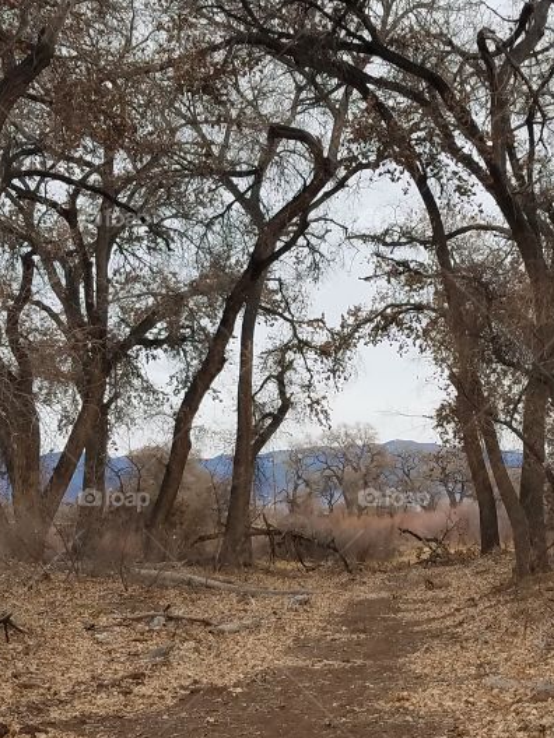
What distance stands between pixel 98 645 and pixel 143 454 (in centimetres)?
1434

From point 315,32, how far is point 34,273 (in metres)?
8.86

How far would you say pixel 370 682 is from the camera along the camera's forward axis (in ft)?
37.6

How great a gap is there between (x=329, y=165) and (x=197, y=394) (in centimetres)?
529

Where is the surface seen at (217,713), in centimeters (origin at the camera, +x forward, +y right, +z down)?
(1016, -53, 314)

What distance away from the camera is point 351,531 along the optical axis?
28.1m

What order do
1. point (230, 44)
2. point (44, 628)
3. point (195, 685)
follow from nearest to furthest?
point (195, 685)
point (44, 628)
point (230, 44)

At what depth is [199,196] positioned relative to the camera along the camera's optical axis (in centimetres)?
2374

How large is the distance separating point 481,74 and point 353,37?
9.06 feet

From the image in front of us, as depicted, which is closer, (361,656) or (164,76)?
(361,656)

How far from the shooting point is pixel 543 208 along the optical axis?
19991mm

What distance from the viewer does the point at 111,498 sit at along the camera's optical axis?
22227mm

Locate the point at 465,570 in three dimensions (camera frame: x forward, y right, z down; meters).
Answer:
(24.16, 4.13, 4.43)

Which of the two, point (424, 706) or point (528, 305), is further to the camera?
point (528, 305)

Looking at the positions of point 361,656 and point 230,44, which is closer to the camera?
point 361,656

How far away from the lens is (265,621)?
55.6 feet

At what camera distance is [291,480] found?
35894 mm

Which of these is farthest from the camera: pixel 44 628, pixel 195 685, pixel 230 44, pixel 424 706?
pixel 230 44

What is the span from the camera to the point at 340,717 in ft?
31.4

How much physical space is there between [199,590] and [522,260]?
330 inches

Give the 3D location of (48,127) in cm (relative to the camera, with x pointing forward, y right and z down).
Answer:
(1915, -375, -398)

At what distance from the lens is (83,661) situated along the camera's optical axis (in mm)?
12609

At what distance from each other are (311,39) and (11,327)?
6.95 metres
